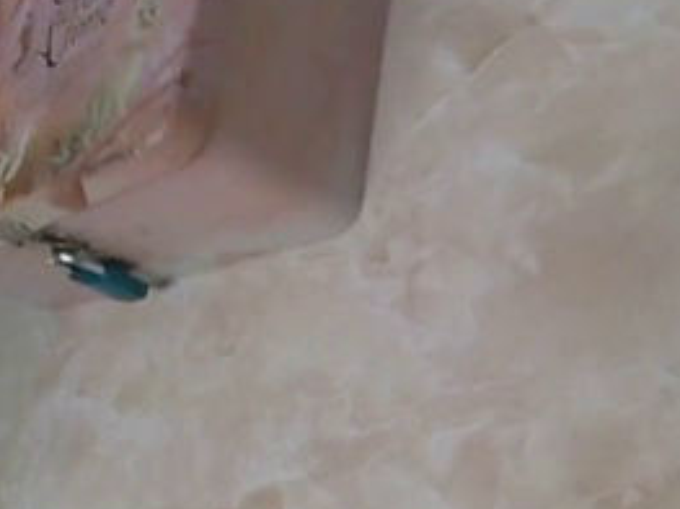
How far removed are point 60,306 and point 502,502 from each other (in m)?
0.307

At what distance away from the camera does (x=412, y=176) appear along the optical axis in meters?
0.370

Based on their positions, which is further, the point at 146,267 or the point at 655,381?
the point at 146,267

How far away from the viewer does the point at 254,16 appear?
14.16 inches

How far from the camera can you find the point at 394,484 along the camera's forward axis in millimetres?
325

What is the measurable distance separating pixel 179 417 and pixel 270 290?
0.221 ft

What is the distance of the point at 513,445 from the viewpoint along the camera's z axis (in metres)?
0.295

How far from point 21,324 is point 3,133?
0.158 metres

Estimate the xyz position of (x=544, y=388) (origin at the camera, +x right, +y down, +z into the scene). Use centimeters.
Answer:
(6.0, 4.0, 29.4)

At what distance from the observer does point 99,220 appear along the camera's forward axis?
39.6 centimetres

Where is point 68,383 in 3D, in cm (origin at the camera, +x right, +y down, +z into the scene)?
(-13.0, 6.3, 50.8)

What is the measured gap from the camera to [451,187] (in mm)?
353

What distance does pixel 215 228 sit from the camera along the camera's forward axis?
1.300 feet

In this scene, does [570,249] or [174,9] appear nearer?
[570,249]

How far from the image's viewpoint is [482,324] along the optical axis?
1.053 ft

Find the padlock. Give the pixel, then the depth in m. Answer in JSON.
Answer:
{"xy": [99, 275], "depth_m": 0.437}

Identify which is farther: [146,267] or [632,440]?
[146,267]

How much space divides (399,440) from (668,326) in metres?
0.101
